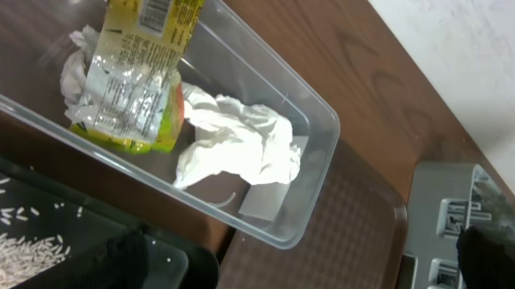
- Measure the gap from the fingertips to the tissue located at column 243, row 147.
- around 19.7 centimetres
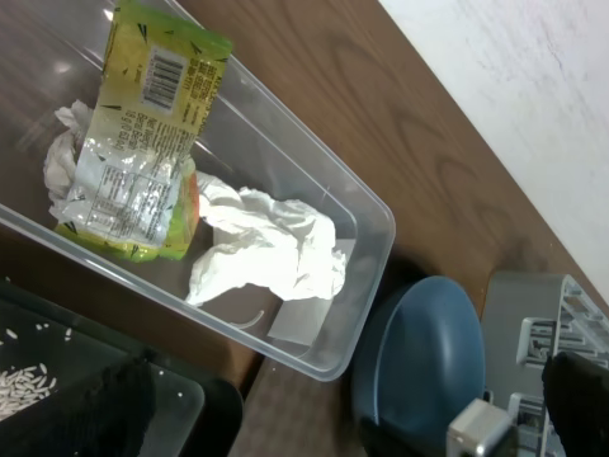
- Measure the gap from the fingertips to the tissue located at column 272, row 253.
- around 19.7 centimetres
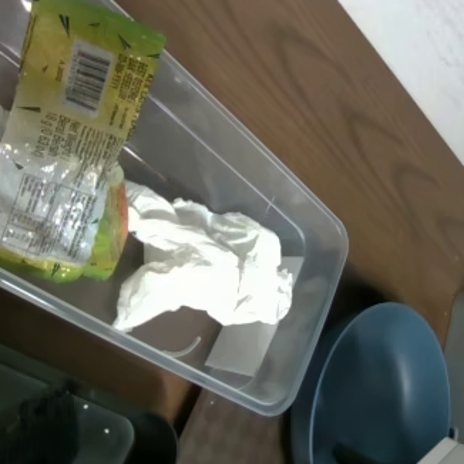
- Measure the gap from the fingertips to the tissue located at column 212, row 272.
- around 19.8 centimetres
